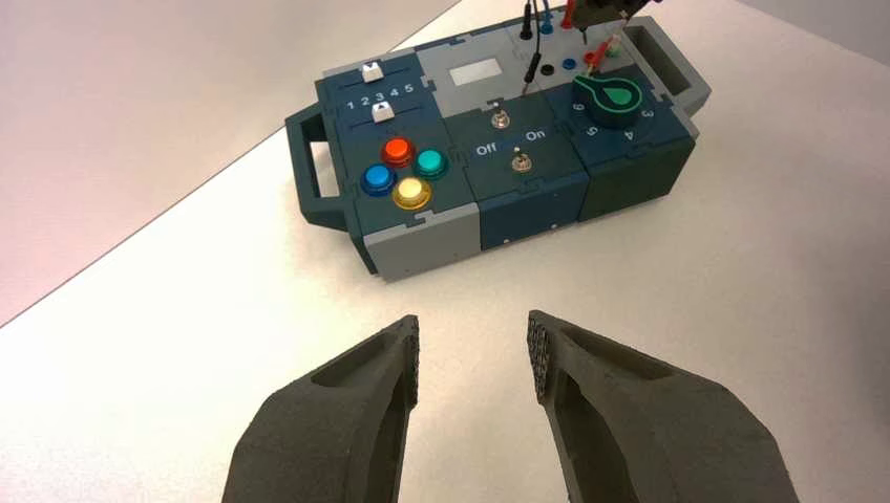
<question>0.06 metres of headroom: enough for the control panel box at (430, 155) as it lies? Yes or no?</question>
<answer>no</answer>
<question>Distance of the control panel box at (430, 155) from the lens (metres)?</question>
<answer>0.398 metres</answer>
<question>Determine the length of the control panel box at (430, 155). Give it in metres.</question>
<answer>0.390 metres</answer>
